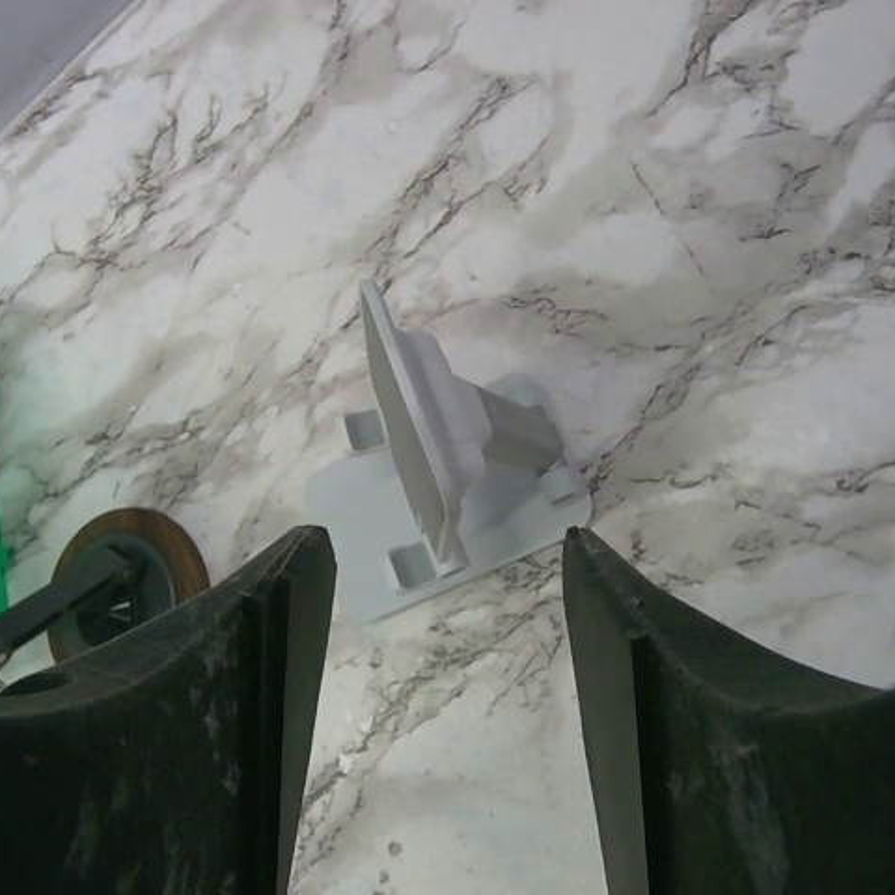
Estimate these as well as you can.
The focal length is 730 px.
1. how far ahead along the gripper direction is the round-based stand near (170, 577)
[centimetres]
about 8.6 centimetres
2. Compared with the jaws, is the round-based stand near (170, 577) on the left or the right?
left
